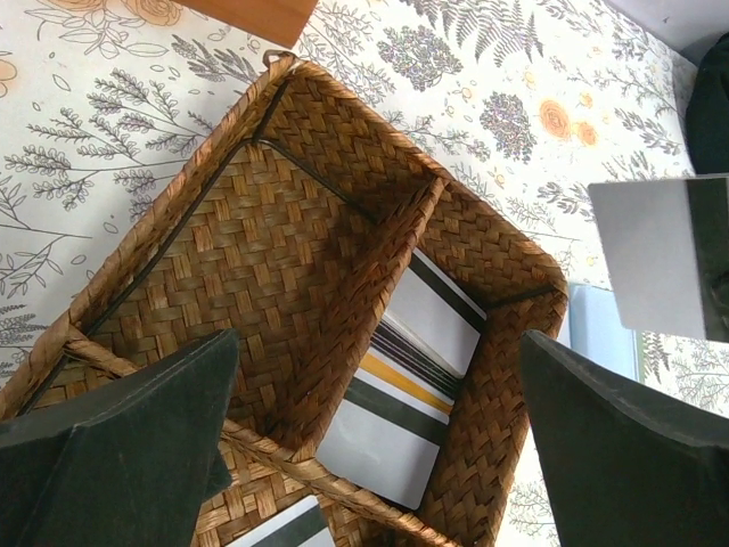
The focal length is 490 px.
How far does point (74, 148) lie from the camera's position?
0.241 m

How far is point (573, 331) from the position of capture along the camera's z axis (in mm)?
359

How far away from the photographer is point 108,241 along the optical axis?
238 mm

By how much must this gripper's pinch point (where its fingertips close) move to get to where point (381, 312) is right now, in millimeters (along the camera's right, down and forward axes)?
(3, -4, 57)

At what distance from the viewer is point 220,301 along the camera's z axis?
0.254m

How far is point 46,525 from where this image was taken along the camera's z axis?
6.8 centimetres

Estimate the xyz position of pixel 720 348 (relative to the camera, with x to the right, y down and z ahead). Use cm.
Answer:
(34.7, 7.3, 45.7)

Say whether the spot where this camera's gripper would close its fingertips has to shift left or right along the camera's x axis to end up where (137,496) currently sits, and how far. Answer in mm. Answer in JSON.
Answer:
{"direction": "left", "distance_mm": 47}

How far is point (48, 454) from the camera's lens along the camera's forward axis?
68mm

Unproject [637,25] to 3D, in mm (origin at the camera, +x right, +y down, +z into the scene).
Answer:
(301, -274, 525)

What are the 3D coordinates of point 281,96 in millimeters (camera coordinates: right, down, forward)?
(-40, -87, 242)

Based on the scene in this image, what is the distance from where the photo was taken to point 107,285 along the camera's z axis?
0.174 m

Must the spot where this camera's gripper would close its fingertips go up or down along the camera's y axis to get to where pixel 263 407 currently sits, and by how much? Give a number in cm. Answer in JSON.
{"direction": "down", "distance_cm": 4.8}

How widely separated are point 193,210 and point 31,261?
7.4 centimetres

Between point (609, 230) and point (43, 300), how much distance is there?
0.244m

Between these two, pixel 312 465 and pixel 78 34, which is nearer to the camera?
pixel 312 465

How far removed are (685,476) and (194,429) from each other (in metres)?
0.100

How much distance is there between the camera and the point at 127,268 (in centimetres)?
19.5

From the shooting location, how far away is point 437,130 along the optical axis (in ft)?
1.155

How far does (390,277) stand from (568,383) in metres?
0.113

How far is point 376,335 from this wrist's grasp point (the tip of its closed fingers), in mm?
124

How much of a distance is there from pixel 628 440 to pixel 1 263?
9.67 inches

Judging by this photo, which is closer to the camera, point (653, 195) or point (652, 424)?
point (652, 424)

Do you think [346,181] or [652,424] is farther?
[346,181]

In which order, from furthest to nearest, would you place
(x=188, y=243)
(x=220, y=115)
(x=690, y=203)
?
(x=220, y=115) → (x=188, y=243) → (x=690, y=203)

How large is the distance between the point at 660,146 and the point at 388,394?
41.8 centimetres

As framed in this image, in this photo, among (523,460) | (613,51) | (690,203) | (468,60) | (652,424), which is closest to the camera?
(652,424)
